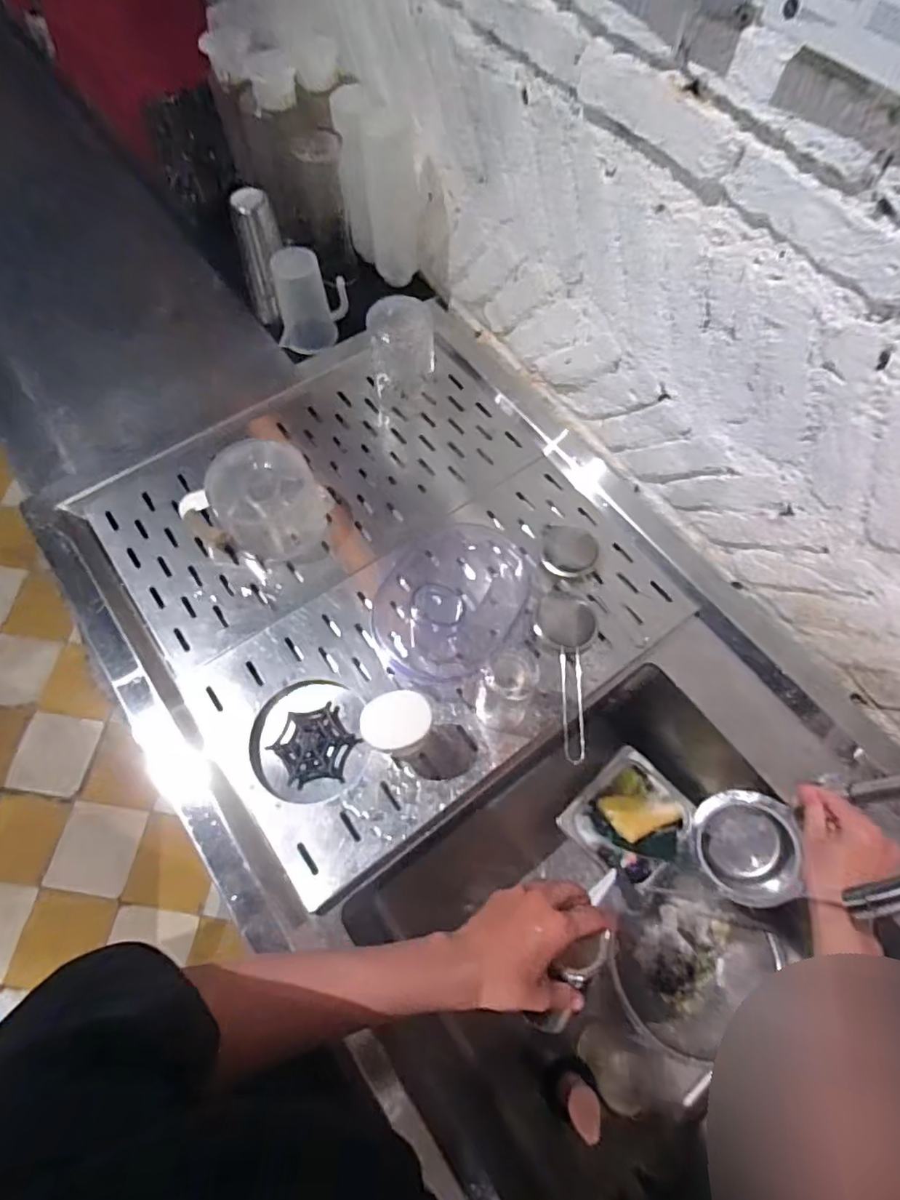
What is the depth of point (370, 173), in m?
0.873
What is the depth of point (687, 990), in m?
0.779
